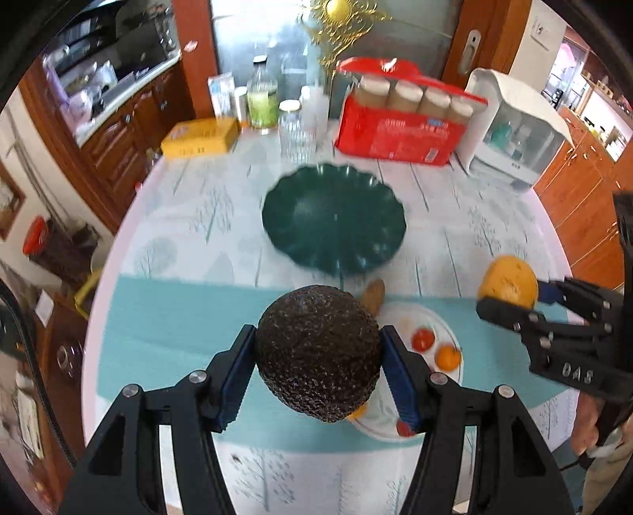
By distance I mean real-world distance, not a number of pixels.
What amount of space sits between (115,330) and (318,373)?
1.342ft

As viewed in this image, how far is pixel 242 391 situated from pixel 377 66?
1.603 feet

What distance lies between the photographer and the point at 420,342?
30.4 cm

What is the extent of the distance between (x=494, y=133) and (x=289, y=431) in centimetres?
74.9

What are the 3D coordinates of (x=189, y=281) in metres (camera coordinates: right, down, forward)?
(-0.200, 0.021, 0.351)

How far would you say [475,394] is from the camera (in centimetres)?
6.3

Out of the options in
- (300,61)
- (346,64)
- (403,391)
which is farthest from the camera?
(300,61)

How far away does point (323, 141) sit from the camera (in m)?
0.528

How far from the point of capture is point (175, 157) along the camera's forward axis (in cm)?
48.7

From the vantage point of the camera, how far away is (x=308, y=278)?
36.4cm

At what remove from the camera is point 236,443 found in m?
0.250

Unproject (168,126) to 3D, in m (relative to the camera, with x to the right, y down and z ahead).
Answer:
(-1.115, -1.076, 1.374)

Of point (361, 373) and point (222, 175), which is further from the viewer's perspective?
point (222, 175)

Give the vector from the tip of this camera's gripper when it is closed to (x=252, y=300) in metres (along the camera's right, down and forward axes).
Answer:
(-0.091, 0.011, 0.214)

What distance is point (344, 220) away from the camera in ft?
1.341

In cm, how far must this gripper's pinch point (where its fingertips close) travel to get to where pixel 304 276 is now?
23.7

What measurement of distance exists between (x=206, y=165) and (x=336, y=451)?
592 mm

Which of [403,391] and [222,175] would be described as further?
[222,175]

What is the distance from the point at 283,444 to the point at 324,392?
25.0cm

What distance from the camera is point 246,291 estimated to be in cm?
35.0

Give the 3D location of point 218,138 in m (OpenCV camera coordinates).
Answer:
(-0.214, -0.290, 0.455)

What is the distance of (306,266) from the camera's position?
346 mm

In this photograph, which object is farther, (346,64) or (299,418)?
(346,64)

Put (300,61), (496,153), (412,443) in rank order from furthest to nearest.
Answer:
1. (300,61)
2. (496,153)
3. (412,443)

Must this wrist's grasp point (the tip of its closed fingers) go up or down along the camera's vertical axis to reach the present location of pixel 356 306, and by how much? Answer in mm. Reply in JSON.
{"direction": "up", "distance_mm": 18}

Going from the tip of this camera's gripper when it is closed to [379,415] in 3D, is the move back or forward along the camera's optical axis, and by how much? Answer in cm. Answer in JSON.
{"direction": "forward", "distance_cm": 14.7}

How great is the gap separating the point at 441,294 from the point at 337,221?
0.215 metres
